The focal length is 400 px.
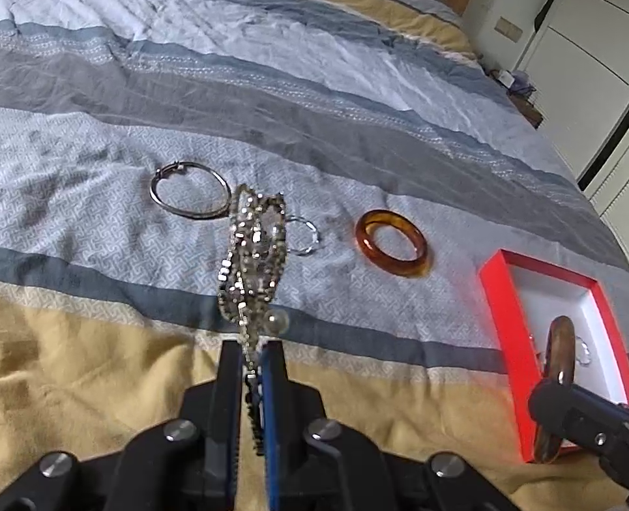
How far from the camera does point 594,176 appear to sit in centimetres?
138.4

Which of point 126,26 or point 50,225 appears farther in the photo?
point 126,26

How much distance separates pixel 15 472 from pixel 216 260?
0.639 ft

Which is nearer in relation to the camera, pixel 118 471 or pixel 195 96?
pixel 118 471

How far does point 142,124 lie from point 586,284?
55.5cm

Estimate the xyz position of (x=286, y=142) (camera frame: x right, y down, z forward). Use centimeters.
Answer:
(-2.8, -11.8, 40.7)

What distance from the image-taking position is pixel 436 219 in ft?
1.409

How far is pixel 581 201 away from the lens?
28.72 inches

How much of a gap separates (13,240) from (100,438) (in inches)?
6.01

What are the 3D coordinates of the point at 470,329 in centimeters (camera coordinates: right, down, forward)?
(14.2, 6.6, 33.9)

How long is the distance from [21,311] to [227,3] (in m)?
0.794

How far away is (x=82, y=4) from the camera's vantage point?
0.526 m

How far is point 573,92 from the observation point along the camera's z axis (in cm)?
147.2

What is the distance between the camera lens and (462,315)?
1.142ft

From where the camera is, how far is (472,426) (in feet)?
0.907

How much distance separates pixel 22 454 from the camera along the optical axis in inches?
5.72

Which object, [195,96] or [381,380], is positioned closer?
[381,380]

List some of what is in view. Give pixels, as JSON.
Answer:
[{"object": "beaded necklace", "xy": [255, 251]}]
